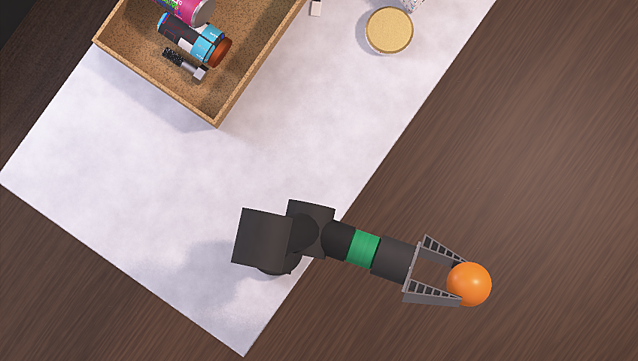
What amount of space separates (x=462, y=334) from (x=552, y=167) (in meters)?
0.435

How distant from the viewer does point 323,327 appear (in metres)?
3.574

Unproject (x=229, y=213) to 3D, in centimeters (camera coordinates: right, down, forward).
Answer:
(-15.8, 5.8, 277.3)

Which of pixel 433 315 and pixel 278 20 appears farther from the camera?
pixel 433 315

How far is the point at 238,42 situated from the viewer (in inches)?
109.81

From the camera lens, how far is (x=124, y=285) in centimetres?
357.9

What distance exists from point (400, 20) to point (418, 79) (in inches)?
4.36

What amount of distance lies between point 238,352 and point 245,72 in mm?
495

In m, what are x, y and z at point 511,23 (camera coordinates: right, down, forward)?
(0.444, -0.362, 3.617)

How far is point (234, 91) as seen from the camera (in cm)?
271.1

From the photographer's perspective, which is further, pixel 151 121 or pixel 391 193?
pixel 391 193

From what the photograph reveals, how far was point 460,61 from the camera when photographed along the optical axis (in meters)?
3.612

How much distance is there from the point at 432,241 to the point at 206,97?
562 mm

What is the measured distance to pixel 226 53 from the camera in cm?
278.8

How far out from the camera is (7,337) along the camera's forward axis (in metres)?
3.571

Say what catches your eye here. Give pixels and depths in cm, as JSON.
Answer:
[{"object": "jar", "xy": [196, 39], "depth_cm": 272.5}, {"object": "can", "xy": [389, 31], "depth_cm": 275.8}]

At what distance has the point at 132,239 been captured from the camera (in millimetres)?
2770

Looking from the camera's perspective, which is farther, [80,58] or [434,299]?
[80,58]
